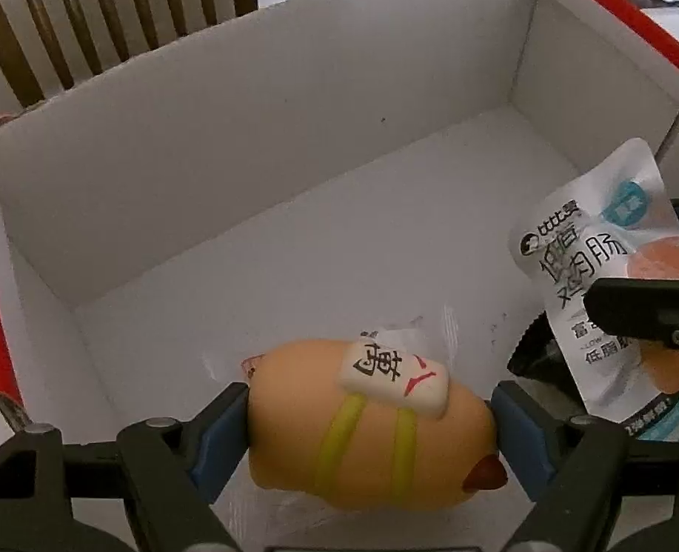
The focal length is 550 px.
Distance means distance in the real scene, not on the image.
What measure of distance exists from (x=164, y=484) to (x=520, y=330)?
196mm

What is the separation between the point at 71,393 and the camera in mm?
176

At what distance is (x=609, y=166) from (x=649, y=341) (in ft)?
0.22

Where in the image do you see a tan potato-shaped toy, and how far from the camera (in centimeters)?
[378,434], 13.1 centimeters

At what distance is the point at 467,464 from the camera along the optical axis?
13.1 centimetres

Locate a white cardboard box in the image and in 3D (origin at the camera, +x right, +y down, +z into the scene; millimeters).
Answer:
(245,153), at (-41, -53, 236)

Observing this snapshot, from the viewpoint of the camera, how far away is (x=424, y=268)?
0.26 metres

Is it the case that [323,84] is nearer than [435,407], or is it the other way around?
[435,407]

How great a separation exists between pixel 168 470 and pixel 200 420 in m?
0.03

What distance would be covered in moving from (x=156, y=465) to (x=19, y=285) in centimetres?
12.9

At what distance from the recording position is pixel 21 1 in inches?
24.99

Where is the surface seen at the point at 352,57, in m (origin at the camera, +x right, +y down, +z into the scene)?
(0.005, -0.093, 0.225)

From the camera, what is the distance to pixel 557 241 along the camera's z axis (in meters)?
0.19

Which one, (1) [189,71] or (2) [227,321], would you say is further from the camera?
(2) [227,321]

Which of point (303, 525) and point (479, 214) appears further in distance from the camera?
point (479, 214)

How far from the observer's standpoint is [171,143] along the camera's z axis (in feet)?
0.69

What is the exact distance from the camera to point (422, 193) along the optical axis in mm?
281

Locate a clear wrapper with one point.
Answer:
(415, 341)

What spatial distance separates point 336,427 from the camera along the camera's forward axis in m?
0.13

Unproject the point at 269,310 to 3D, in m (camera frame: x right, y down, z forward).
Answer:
(-0.031, 0.015, 0.249)
